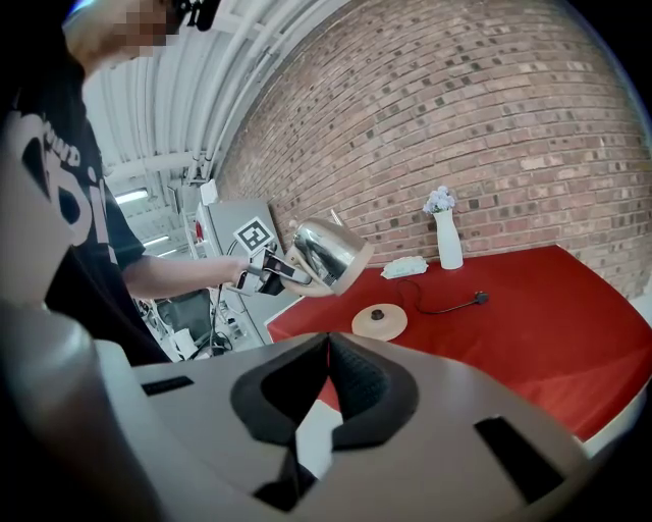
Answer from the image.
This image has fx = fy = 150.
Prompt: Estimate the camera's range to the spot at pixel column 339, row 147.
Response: 775 mm.

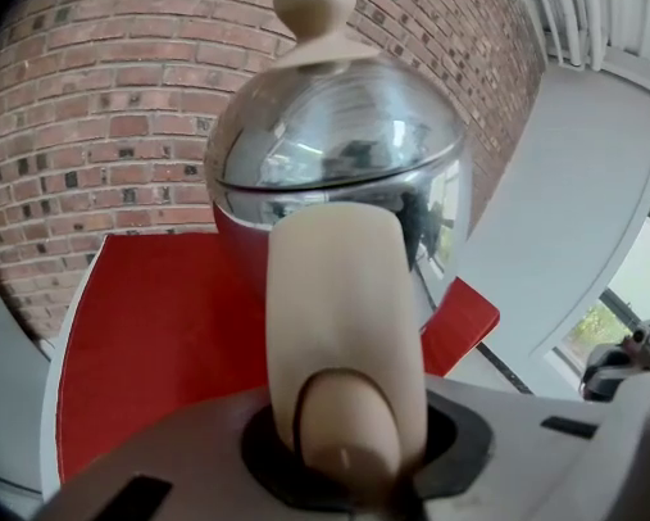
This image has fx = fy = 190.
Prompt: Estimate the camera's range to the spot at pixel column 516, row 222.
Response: 1066 mm.

